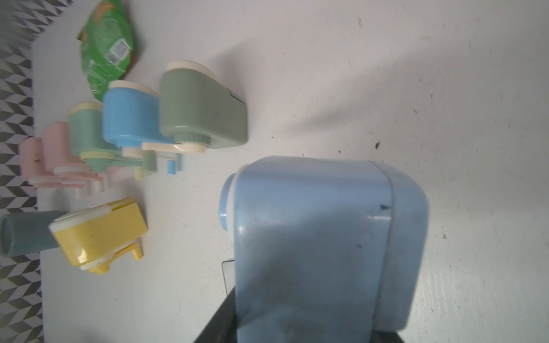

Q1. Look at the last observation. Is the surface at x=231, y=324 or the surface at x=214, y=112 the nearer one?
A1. surface at x=231, y=324

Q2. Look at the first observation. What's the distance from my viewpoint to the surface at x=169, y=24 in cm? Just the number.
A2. 30.0

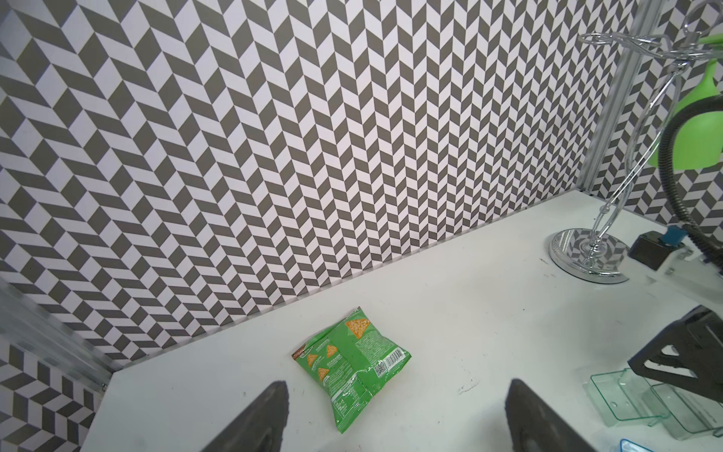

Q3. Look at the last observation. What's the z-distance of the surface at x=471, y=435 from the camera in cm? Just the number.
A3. 31.6

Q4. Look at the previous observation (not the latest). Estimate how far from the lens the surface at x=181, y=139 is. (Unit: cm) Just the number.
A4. 18.8

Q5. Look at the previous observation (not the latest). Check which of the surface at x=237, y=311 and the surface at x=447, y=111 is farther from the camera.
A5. surface at x=447, y=111

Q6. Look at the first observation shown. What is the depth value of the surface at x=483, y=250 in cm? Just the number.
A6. 15.8

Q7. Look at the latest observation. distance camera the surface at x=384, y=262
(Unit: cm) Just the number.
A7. 59.7

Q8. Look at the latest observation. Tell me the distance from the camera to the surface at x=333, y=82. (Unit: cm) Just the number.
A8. 38.1

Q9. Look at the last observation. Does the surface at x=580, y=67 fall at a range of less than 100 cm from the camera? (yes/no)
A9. Yes.

